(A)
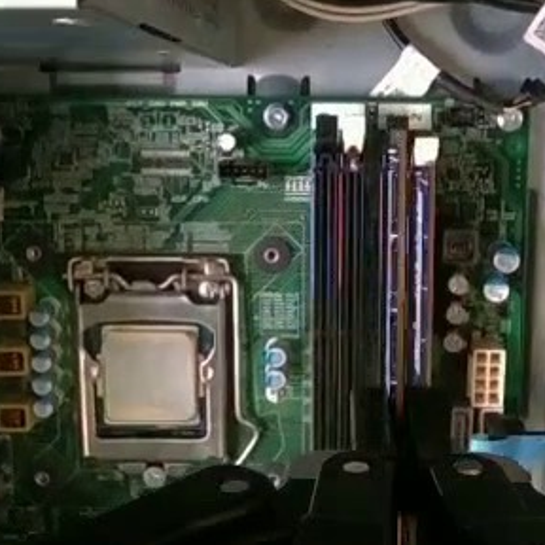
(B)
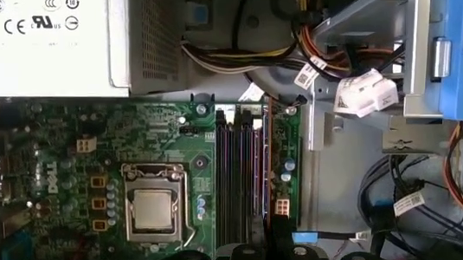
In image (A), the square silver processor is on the left.
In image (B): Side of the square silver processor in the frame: left.
